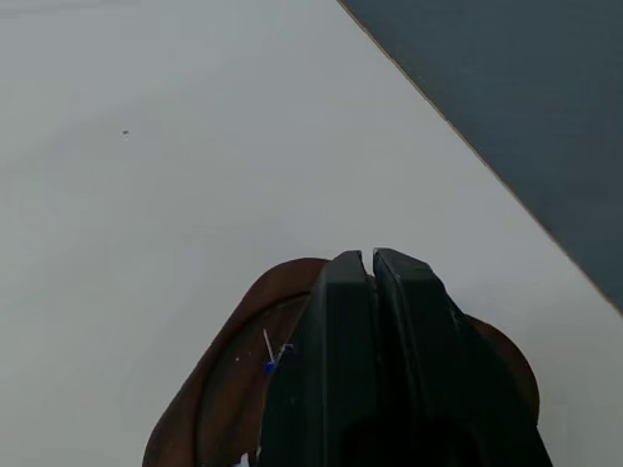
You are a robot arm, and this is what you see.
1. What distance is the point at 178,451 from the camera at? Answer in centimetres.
13 centimetres or so.
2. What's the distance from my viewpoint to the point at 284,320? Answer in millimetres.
The depth is 156 millimetres.
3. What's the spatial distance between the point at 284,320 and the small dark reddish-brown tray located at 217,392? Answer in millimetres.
Looks like 29 millimetres.
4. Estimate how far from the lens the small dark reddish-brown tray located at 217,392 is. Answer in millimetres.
Close to 141 millimetres.
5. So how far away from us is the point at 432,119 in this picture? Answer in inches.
Its depth is about 10 inches.
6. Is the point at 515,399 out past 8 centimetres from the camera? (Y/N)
N
